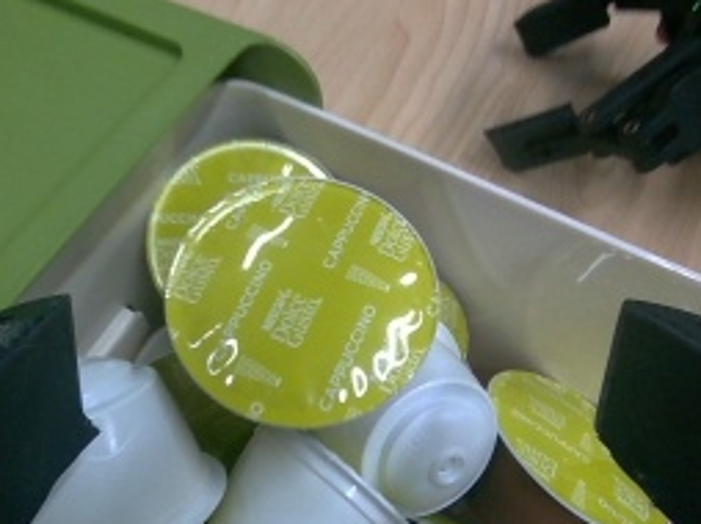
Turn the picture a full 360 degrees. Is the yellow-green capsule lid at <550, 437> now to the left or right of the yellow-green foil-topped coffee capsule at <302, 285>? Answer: right
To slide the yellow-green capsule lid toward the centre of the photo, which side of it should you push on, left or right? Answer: right
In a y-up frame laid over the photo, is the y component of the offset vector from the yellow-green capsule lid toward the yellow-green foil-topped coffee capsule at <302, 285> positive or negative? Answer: positive
